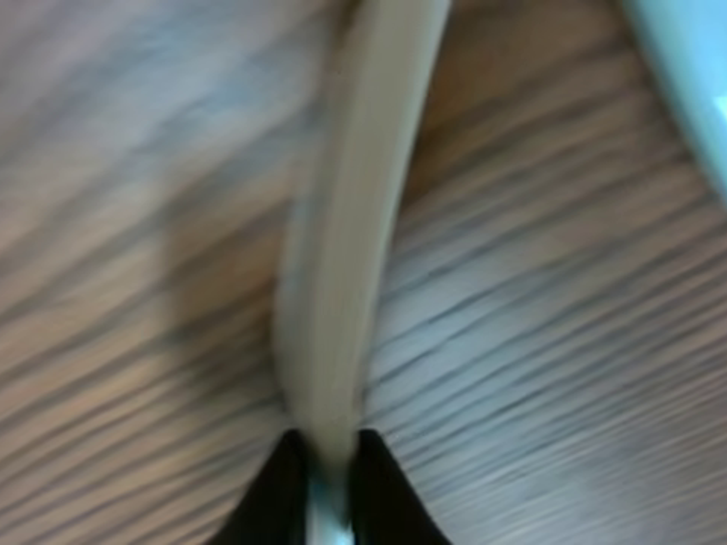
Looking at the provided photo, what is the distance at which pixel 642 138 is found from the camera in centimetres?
8.1

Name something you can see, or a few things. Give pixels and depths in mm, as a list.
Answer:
- white utensil [355,227]: 84 mm

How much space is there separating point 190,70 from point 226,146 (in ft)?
0.040

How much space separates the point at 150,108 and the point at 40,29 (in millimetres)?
18

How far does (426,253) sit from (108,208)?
0.055m

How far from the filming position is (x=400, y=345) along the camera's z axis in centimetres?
9.6

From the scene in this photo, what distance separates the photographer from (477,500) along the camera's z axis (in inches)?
4.70

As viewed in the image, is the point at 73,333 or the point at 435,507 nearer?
the point at 73,333

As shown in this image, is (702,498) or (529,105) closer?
(529,105)

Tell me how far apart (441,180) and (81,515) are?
114mm

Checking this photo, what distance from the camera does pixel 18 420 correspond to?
0.324 ft

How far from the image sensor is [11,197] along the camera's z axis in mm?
77

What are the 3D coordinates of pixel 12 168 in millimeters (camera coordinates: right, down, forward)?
(-57, -17, 75)

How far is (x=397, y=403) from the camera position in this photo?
4.07 inches

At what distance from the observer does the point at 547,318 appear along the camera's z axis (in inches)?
3.78

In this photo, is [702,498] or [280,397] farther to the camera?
[702,498]

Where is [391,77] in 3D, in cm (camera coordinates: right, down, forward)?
(0.4, -2.9, 7.3)

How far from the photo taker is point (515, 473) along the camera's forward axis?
0.115 meters
